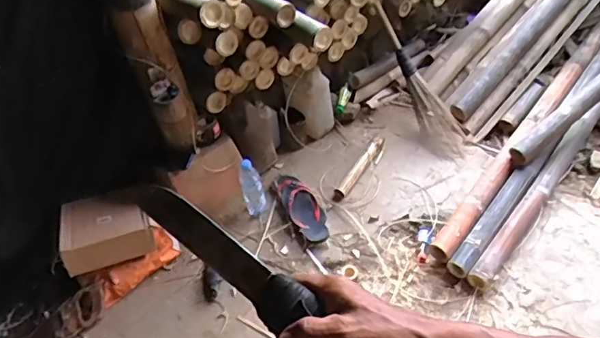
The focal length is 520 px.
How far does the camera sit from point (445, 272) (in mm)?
1570

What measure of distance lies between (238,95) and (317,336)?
4.445ft

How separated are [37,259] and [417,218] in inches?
49.07

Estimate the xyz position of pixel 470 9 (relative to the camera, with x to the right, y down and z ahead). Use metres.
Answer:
(0.736, -0.684, 2.210)

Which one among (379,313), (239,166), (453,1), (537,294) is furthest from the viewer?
(453,1)

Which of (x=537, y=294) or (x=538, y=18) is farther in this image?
(x=538, y=18)

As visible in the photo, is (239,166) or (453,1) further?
(453,1)

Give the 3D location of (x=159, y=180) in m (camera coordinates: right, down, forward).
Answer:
(-0.442, 0.036, 1.696)

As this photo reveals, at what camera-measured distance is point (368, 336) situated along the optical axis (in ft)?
1.32

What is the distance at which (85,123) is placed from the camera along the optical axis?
1.68 m

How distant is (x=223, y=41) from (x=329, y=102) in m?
0.55

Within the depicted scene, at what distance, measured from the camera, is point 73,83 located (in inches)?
63.16

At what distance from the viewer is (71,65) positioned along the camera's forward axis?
61.79 inches

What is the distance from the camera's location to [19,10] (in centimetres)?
144.1

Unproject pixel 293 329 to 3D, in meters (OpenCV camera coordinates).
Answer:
(-0.005, 0.131, 0.425)

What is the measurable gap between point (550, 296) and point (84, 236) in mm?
1374

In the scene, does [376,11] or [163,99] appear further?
[376,11]

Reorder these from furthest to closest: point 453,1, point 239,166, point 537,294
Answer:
1. point 453,1
2. point 239,166
3. point 537,294

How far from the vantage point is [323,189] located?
1.81 m

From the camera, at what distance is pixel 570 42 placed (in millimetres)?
2213

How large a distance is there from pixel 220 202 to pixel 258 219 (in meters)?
0.14

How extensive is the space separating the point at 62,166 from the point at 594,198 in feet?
5.84

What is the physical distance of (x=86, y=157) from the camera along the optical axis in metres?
1.73
